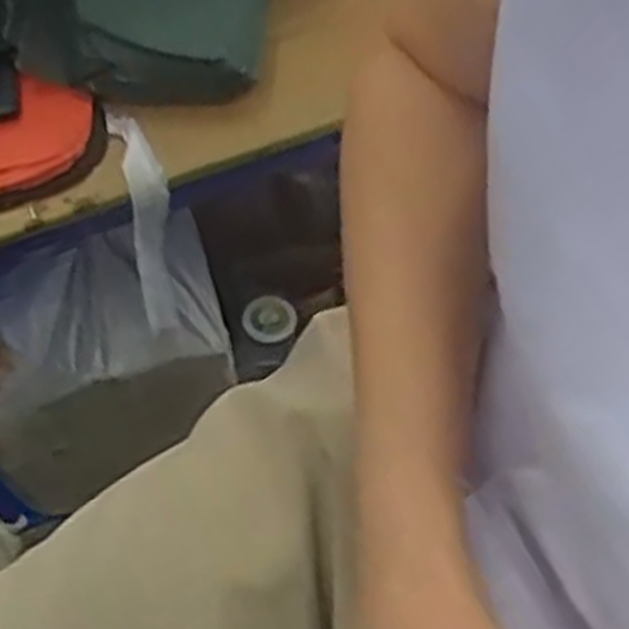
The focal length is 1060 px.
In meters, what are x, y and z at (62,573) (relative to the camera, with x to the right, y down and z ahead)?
(-0.110, 0.113, 0.465)

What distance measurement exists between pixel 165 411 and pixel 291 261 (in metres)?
0.21

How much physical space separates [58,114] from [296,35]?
0.578ft

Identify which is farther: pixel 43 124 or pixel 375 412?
pixel 43 124

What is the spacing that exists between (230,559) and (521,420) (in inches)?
6.01

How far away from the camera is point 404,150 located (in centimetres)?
40.5

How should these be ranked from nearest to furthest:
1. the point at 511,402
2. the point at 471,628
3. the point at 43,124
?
the point at 471,628
the point at 511,402
the point at 43,124

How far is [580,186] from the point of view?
29.6 cm

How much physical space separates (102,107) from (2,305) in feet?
0.72

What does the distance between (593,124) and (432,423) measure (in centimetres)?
11.7

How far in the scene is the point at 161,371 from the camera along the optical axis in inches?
32.47

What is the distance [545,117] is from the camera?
30.4cm

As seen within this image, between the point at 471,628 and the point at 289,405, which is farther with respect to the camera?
the point at 289,405

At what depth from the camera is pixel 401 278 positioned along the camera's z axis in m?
0.39

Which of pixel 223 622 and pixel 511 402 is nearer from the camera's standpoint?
pixel 511 402

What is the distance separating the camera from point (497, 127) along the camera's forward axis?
31.9 cm

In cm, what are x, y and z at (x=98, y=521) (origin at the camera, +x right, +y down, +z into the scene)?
(-9.9, 9.4, 48.6)

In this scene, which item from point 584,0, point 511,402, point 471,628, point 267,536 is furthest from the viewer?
point 267,536

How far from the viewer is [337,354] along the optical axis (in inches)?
20.38

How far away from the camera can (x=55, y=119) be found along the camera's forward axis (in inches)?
24.35

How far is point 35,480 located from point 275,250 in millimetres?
298

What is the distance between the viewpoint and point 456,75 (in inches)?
16.21

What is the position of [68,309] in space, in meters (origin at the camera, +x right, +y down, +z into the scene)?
(-0.189, -0.004, 0.806)
